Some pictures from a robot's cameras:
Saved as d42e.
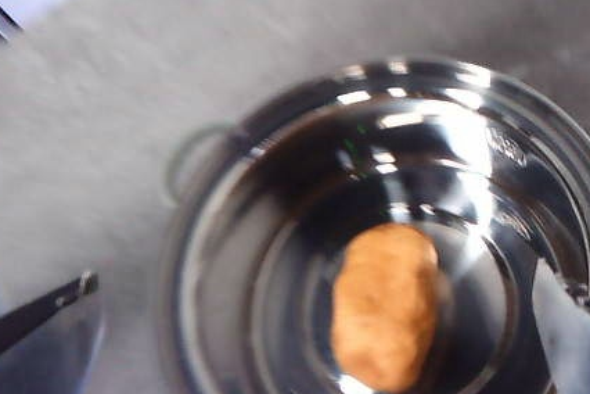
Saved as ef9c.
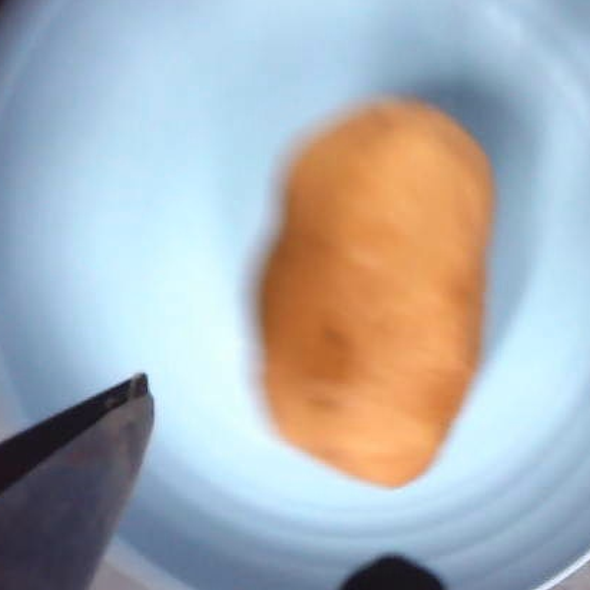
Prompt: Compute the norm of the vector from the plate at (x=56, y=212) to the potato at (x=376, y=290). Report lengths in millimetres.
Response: About 105 millimeters.

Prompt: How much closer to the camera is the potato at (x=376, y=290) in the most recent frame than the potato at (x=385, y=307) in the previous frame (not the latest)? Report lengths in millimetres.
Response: 181 millimeters.

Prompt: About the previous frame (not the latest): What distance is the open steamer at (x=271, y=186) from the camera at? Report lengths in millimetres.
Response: About 387 millimeters.

